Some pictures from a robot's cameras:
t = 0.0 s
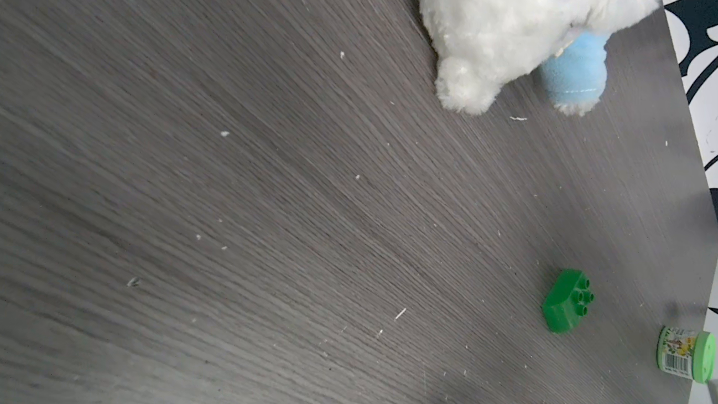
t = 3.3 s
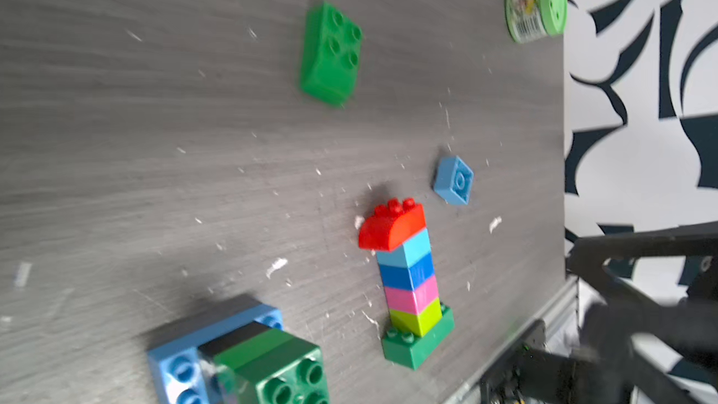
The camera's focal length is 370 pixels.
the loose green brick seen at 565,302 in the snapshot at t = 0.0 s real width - 36 millimetres
